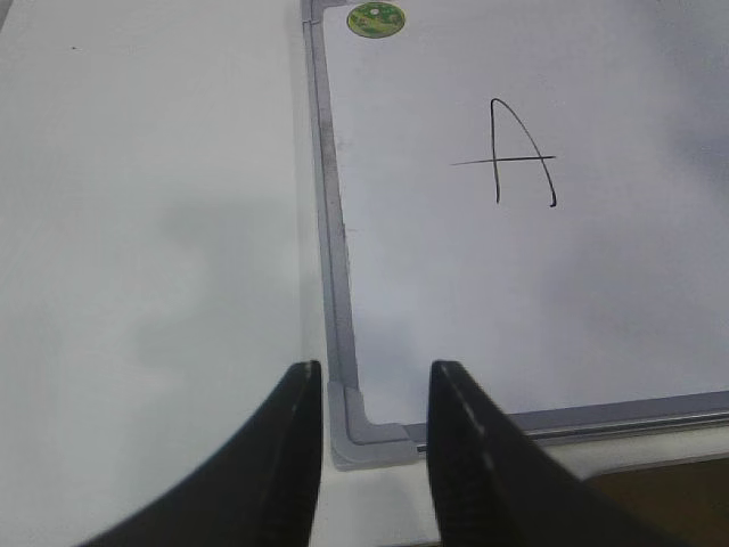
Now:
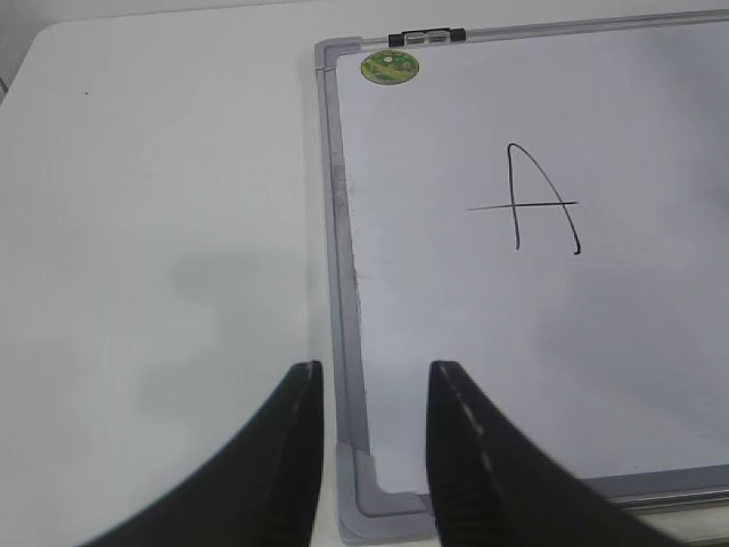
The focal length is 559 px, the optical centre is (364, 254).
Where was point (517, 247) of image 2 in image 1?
[497, 201]
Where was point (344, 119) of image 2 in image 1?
[331, 73]
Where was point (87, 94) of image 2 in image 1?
[73, 48]
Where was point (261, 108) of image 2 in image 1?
[249, 63]
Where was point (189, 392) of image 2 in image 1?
[190, 338]
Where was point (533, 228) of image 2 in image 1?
[513, 182]
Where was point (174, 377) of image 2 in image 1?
[176, 325]
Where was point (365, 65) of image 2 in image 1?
[351, 18]
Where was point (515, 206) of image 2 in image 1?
[496, 161]
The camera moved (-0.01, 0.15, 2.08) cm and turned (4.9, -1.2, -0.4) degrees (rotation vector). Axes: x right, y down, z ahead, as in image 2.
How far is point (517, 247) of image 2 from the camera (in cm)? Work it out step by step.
Match in image 1: (497, 201)
Lens distortion: small
Without the rotation = (497, 201) rotated by (-4.9, 1.2, 0.4) degrees = (509, 250)
Shift in x = 509 − 517 = -8 px, too small to triangulate
Estimated depth ≈ 39.5 cm
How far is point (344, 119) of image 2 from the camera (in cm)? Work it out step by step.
Match in image 1: (331, 73)
Lens distortion: small
Without the rotation = (331, 73) rotated by (-4.9, 1.2, 0.4) degrees = (344, 124)
Shift in y = 124 − 119 = 5 px, too small to triangulate
Estimated depth ≈ 48.9 cm
